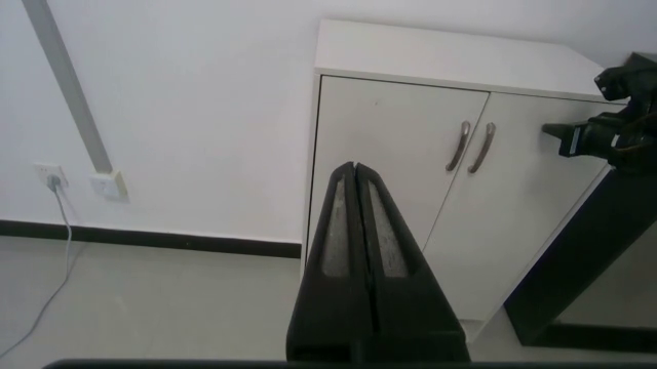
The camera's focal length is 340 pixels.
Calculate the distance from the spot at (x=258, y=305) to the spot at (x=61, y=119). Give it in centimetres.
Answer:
approx. 64.6cm
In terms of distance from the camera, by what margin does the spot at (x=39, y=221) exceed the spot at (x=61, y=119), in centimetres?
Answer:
approx. 21.8cm
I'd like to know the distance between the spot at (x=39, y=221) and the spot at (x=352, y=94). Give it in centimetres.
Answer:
approx. 104.2cm
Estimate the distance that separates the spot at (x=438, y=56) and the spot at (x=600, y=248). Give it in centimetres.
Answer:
approx. 52.2cm
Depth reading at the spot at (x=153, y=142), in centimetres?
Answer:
approx. 78.2cm
